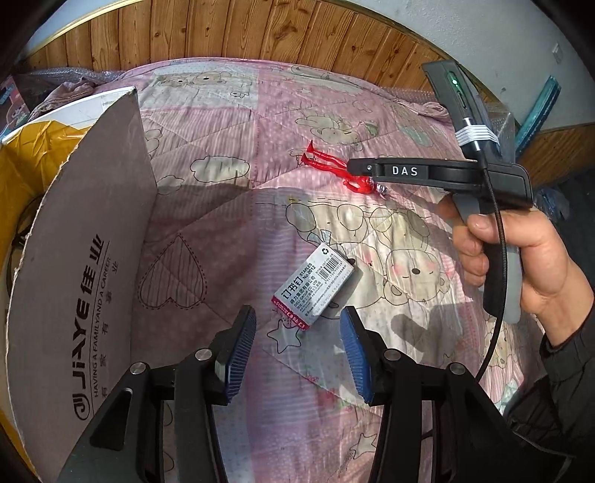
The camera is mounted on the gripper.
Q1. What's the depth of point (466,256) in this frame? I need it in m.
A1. I'd say 0.157 m.

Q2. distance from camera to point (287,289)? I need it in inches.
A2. Approximately 7.1 in.

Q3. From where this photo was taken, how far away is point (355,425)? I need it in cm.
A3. 14.7 cm.

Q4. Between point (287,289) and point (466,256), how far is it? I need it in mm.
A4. About 157 mm apart.

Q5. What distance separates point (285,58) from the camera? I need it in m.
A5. The camera is 0.403 m from point (285,58).

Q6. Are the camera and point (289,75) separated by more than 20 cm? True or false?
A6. True.

